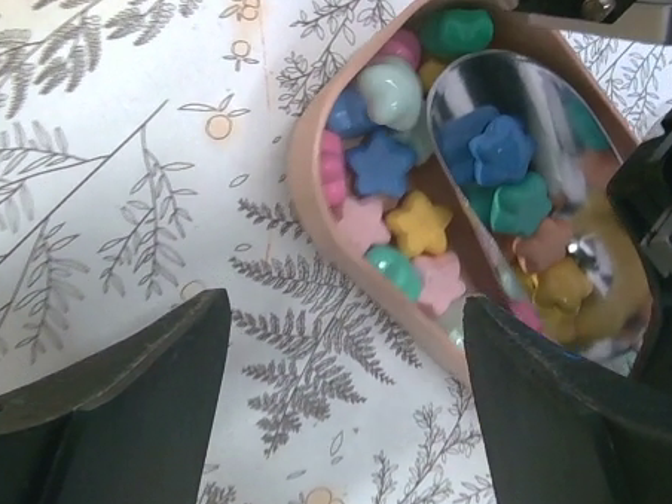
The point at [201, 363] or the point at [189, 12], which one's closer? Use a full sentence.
Of the two, the point at [189, 12] and the point at [201, 363], the one nearest the camera is the point at [201, 363].
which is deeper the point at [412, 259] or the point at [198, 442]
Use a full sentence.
Out of the point at [412, 259] and the point at [198, 442], the one further from the camera is the point at [412, 259].
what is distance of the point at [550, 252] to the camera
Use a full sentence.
The camera depth at the point at [550, 252] is 20.4 cm.
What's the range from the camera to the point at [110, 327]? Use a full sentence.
From where the picture was taken, the point at [110, 327] is about 19.0 cm away.
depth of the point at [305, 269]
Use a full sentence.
The point at [305, 269] has a depth from the camera of 20.9 cm.
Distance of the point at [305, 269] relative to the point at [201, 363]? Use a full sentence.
From the point at [201, 363] to the point at [305, 269] it is 8.6 cm.
